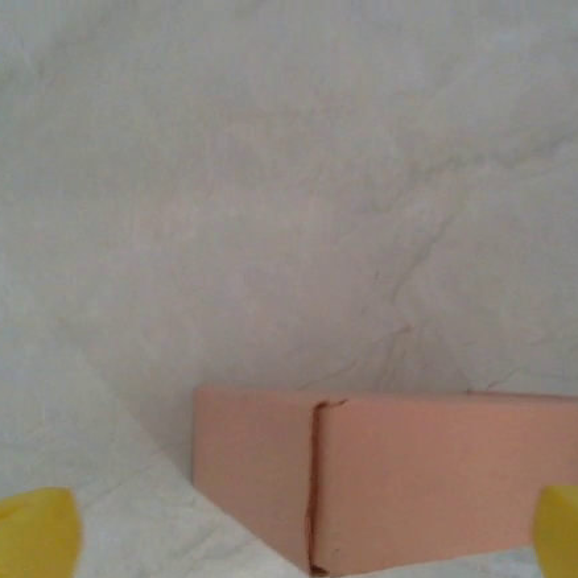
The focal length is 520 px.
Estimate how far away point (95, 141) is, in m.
0.196
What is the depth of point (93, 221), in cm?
19.5
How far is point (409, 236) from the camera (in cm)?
26.4
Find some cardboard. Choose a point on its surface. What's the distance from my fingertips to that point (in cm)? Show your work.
Where the fingertips would meet: at (305, 514), depth: about 9.3 cm
Cardboard: at (351, 482), depth: about 12.2 cm
Forward = object depth - fingertip depth = 12.2 - 9.3 = 2.9 cm
Right of the fingertips: about 1.1 cm
Down from the fingertips: about 0.3 cm
Total distance = sqrt(forward^2 + right^2 + down^2) = sqrt(2.9^2 + 1.1^2 + 0.3^2) = 3.1 cm
